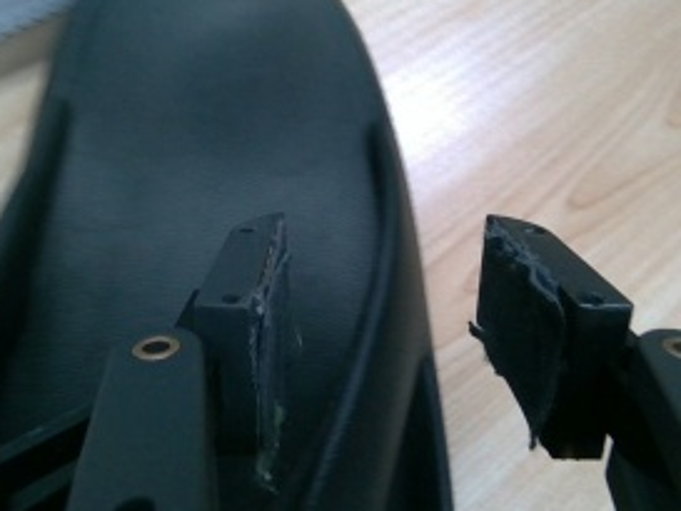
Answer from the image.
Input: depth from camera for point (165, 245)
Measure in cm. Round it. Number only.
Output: 14
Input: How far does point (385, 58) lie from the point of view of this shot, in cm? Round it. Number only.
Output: 18
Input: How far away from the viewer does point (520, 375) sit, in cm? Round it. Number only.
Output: 9
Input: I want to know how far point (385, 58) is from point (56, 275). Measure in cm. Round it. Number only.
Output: 12
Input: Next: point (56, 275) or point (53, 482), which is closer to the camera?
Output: point (53, 482)
